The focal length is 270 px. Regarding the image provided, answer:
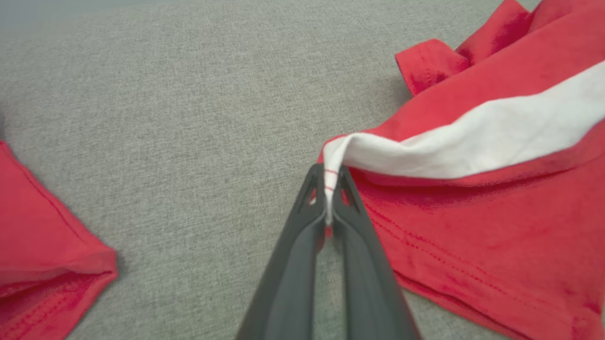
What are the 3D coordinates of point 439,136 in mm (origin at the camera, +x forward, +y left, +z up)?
(98, -52, 13)

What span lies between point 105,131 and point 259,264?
0.12 metres

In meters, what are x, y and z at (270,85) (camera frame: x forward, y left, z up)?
(0.169, 0.020, 0.053)

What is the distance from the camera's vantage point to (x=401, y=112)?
0.12 metres

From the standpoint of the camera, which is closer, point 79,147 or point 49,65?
point 79,147

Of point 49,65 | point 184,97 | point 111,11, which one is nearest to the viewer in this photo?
point 184,97

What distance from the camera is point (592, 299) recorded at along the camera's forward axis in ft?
0.32

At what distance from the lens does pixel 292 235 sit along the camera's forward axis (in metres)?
0.07

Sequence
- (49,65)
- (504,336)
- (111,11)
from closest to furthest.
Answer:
1. (504,336)
2. (49,65)
3. (111,11)

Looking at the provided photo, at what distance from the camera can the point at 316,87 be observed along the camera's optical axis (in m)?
0.17

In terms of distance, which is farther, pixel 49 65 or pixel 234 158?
pixel 49 65

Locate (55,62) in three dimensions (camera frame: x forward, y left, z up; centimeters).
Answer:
(19.0, 17.5, 7.6)

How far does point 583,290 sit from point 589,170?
57mm

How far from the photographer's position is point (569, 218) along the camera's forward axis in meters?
0.11

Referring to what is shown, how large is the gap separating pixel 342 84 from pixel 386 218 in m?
0.09

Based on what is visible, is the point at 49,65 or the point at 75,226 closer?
the point at 75,226

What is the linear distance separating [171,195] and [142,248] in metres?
0.03

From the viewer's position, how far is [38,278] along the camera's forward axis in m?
0.10

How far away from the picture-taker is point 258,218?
0.13 m

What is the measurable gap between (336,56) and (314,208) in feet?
0.46

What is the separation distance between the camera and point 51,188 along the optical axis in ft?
0.45

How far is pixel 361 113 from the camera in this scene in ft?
0.51

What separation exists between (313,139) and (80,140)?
128mm
